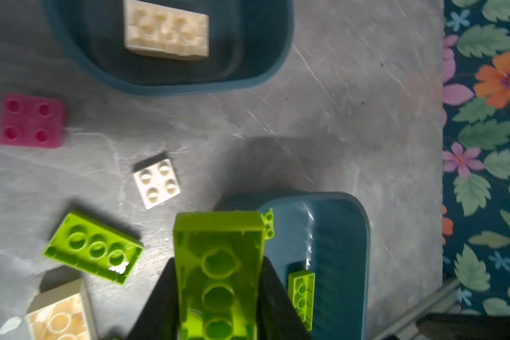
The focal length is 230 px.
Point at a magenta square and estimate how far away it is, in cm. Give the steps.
Position in the image: (31, 120)
Edges: (29, 146), (34, 97)
Size in pixels = sqrt((34 - 29)^2 + (146 - 97)^2) = 49 px
Physical size: about 3.1 cm
Depth = focal length * physical size / size in pixels = 230 * 3.1 / 49 = 14.6 cm
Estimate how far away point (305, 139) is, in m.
0.27
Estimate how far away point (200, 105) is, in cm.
21.7
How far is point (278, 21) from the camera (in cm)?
17.8
